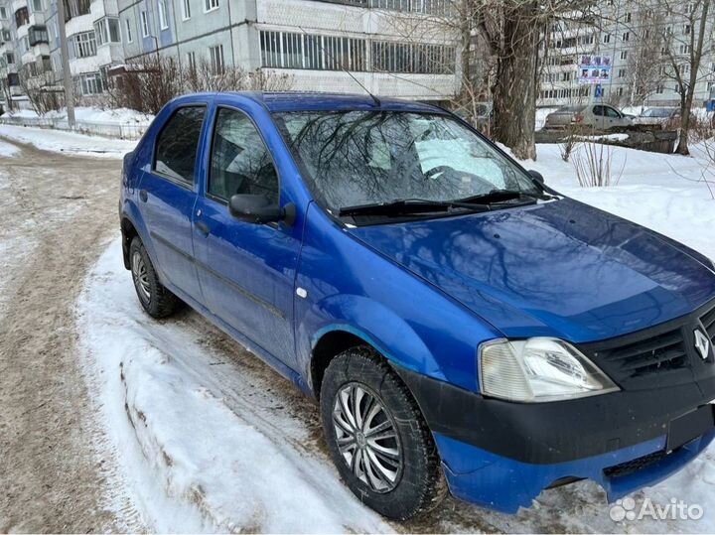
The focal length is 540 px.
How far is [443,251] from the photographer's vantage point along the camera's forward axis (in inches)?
94.3

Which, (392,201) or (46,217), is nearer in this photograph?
(392,201)

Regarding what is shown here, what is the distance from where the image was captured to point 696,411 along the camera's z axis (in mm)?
2145

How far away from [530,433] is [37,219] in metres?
8.69

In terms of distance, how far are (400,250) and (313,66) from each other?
29.4 meters

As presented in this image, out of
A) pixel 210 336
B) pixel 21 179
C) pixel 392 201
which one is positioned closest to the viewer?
pixel 392 201

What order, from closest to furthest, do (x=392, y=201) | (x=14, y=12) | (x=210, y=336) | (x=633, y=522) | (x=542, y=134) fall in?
(x=633, y=522) < (x=392, y=201) < (x=210, y=336) < (x=542, y=134) < (x=14, y=12)

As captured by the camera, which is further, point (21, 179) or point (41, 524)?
point (21, 179)

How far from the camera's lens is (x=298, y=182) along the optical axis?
2.76m

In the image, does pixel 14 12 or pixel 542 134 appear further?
pixel 14 12

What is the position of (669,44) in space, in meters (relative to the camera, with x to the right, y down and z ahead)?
(10.27, -7.35, 17.92)

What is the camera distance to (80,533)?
241 centimetres

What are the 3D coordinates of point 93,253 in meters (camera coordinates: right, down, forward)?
(-3.25, -0.17, 6.71)

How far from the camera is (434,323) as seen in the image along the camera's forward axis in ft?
6.70

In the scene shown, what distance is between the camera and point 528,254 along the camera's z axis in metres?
2.45

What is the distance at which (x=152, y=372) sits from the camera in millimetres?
3488

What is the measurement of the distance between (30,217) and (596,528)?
895 centimetres

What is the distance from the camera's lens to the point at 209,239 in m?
3.35

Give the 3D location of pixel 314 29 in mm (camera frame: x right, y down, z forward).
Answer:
(-2348, -12953, 29609)

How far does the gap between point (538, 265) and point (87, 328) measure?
3.71 metres

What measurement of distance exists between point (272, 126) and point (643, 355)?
7.02 ft

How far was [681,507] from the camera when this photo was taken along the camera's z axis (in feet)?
7.91

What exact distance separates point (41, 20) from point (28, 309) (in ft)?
217
